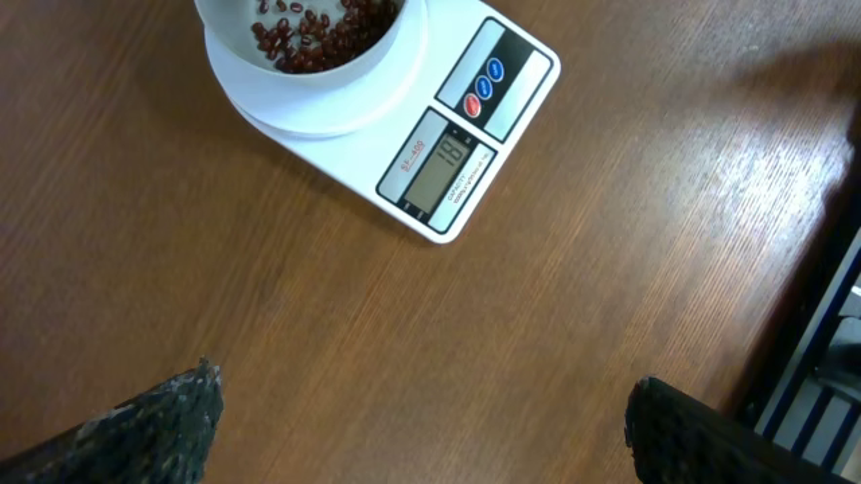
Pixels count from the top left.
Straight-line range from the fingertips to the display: 21.7 cm.
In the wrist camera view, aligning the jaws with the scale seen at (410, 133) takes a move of 1.3 cm left and 1.0 cm up.
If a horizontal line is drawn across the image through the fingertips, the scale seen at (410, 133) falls above it.
